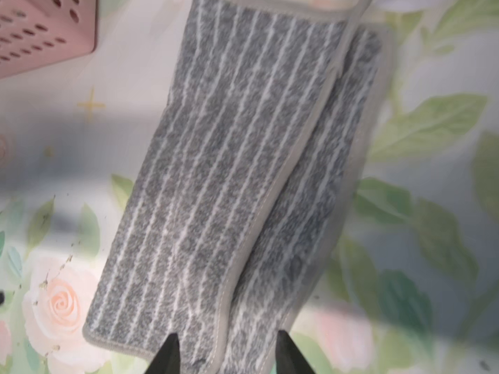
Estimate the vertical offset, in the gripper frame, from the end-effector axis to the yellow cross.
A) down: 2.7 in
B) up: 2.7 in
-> B
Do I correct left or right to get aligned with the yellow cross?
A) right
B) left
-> B
